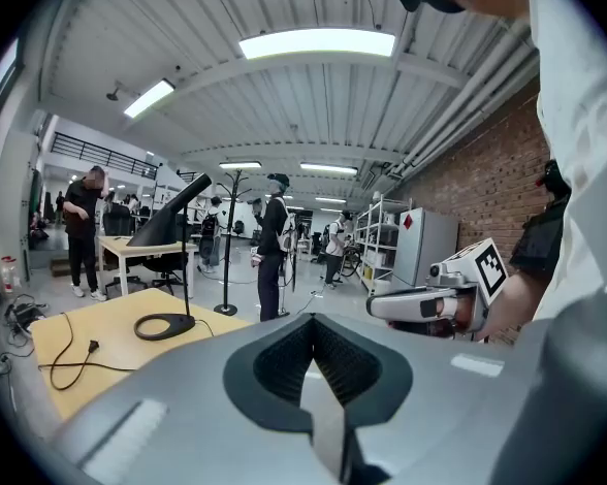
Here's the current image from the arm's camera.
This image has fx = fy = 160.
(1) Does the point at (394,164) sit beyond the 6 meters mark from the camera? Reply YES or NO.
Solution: NO
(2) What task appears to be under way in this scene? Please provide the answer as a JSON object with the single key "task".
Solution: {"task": "people operating or testing hand-held gripper equipment in a workshop"}
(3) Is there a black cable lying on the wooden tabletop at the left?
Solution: Yes, there is.
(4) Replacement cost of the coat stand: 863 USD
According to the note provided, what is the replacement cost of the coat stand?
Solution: The replacement cost of the coat stand is 863 USD.
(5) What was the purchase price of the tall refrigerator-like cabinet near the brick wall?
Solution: The photo cannot show that.
